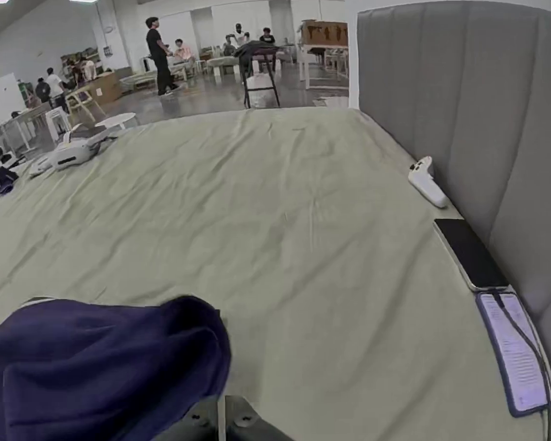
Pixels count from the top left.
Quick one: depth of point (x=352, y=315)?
28.6 centimetres.
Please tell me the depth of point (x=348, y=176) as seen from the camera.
54.3 centimetres.
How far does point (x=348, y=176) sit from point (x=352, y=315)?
32.3 centimetres.
